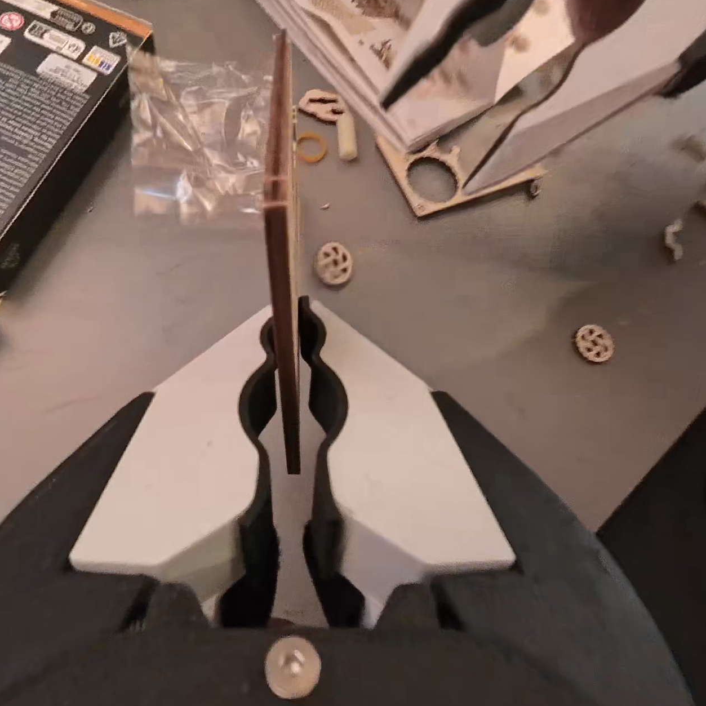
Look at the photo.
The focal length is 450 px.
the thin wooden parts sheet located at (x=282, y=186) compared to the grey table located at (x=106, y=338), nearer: The thin wooden parts sheet.
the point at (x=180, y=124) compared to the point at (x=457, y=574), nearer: The point at (x=457, y=574).
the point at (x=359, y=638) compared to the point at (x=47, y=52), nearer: The point at (x=359, y=638).
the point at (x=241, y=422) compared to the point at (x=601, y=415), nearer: The point at (x=241, y=422).
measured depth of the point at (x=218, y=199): 23.2 centimetres.
